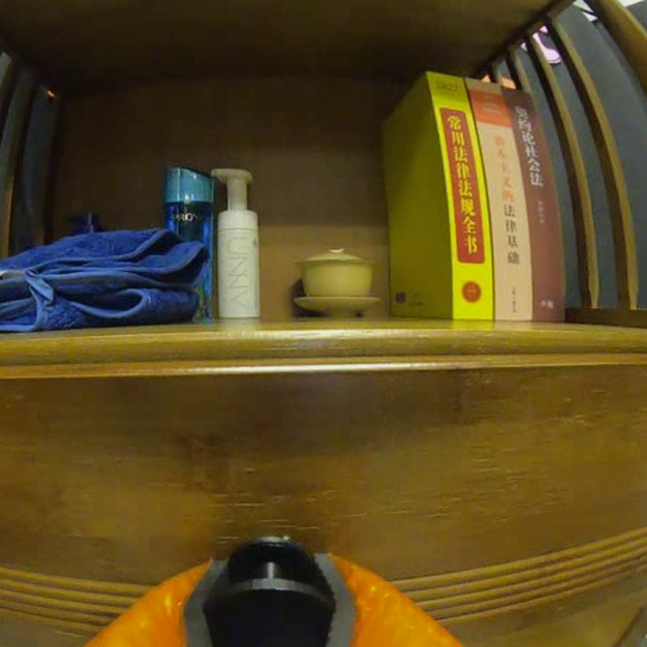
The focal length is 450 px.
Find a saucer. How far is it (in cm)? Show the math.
Pixel: (325, 303)
Edge pixels: (297, 305), (374, 305)
Apparent size = 374 - 297 = 77 px
Actual size ~ 7.9 cm
Depth = focal length * actual size / apparent size = 450 * 7.9 / 77 = 46.2 cm
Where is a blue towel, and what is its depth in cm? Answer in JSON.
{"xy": [109, 279], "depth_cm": 26.2}
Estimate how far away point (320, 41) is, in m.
0.39
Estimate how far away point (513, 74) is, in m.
0.35
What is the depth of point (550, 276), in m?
0.36
